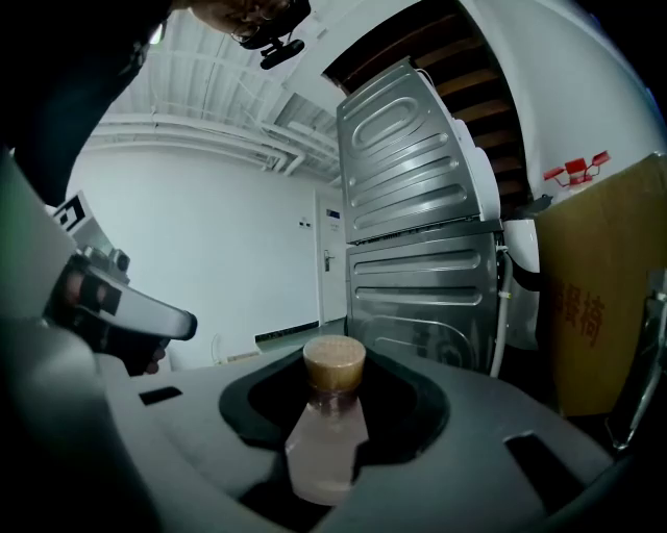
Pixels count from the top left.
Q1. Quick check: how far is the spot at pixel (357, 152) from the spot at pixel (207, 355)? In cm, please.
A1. 212.9 centimeters

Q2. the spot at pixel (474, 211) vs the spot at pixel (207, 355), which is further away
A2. the spot at pixel (207, 355)

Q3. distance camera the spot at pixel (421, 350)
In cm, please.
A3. 41.0 centimeters

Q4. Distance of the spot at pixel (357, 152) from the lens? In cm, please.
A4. 57.1 centimeters

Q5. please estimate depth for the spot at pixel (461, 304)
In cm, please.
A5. 33.9 centimeters

